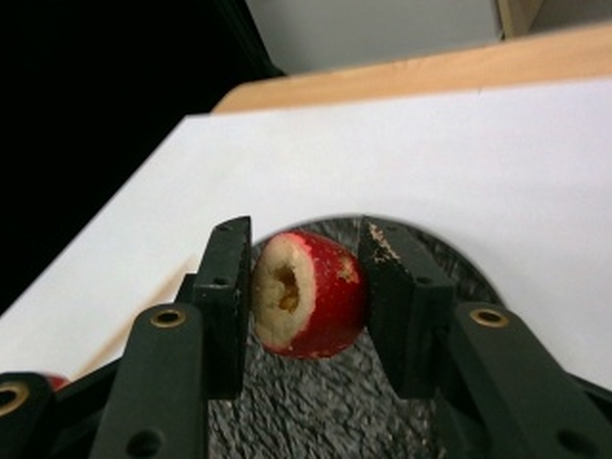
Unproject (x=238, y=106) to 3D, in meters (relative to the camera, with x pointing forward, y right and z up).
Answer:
(0.557, -0.093, 0.167)

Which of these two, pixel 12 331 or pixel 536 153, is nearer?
pixel 536 153

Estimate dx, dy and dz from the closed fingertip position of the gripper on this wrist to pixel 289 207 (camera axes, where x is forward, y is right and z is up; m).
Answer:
(0.220, -0.014, 0.024)

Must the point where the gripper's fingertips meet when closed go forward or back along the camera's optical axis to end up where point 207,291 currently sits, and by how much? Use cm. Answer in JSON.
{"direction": "back", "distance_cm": 3.9}

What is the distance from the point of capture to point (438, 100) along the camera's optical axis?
0.330 meters

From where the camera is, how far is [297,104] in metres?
0.471

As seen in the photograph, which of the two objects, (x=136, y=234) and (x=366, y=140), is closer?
(x=366, y=140)

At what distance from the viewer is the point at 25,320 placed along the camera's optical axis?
17.01 inches

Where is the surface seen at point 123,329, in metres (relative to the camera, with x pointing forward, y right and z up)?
(0.333, -0.151, -0.083)

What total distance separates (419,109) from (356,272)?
0.272 metres

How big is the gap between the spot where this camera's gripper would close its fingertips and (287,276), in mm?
20

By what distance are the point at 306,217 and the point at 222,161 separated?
6.83 inches

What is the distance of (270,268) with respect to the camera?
96 millimetres

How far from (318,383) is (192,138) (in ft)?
1.359

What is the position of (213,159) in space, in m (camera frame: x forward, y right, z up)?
(0.464, -0.105, 0.079)

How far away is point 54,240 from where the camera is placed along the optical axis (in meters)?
0.913

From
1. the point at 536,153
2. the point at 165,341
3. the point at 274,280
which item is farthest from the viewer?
the point at 536,153

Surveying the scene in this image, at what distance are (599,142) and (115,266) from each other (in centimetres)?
40.2

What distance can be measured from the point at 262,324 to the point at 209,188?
1.138 feet

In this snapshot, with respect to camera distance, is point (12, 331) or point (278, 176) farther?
point (12, 331)

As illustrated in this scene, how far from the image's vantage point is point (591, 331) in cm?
17.8

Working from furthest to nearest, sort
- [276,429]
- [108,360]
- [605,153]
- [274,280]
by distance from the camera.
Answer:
[108,360] > [605,153] > [276,429] > [274,280]

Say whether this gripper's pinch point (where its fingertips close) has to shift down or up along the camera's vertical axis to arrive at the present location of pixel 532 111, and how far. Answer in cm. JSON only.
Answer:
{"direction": "up", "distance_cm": 8.1}

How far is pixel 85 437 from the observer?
0.186ft

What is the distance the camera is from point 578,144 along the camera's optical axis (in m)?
0.241

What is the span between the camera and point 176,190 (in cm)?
45.9

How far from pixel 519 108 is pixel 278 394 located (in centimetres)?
23.6
